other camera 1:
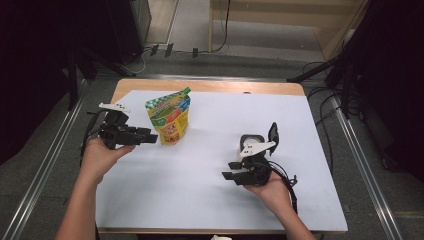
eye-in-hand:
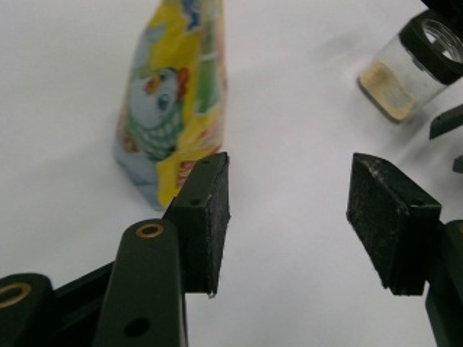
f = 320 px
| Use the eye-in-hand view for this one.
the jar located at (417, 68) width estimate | 2.7 in |
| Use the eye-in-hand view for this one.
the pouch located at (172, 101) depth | 6.4 in |
